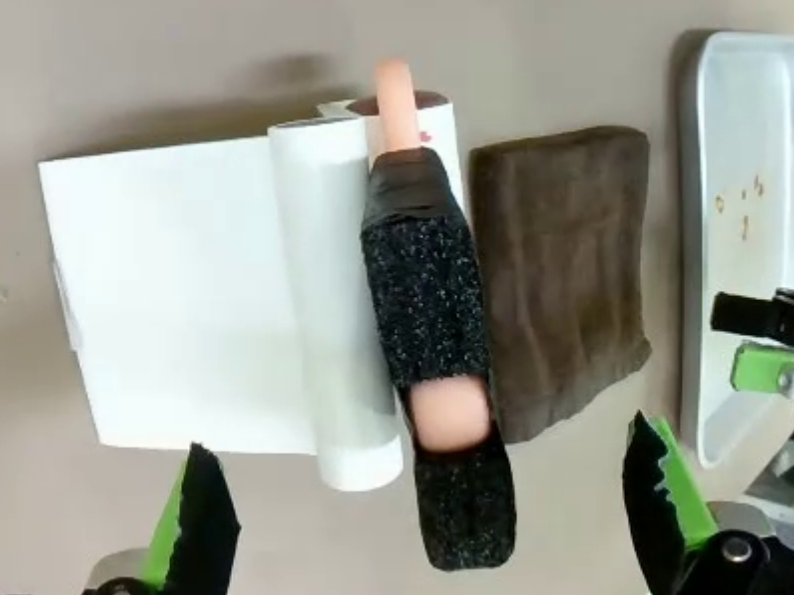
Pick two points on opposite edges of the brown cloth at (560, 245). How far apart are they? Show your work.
Real span ≈ 16.8 cm
Endpoints: (559, 137), (562, 420)
Apparent span = sqrt((562 - 559)^2 + (420 - 137)^2) = 283 px
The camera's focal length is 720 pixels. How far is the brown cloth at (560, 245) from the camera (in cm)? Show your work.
Depth = focal length * real span / apparent span = 720 * 16.8 / 283 = 42.7 cm
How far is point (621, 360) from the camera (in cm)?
45.9
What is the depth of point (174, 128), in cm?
24.8
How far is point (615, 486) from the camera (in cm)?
50.9
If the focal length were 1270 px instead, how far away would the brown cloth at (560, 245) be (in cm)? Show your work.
Depth = focal length * real span / apparent span = 1270 * 16.8 / 283 = 75.4 cm
